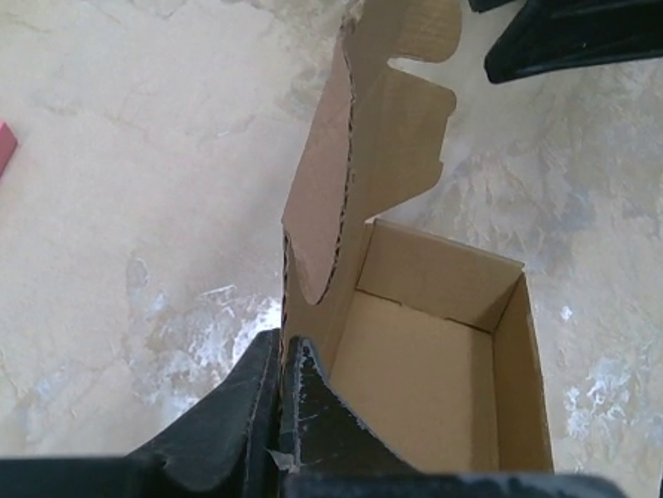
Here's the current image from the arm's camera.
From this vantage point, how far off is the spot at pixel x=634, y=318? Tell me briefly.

Looks like 14.4 inches.

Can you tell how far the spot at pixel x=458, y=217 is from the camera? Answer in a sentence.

I'd estimate 15.2 inches.

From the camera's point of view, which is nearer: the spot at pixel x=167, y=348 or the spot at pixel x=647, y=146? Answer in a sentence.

The closer one is the spot at pixel x=167, y=348.

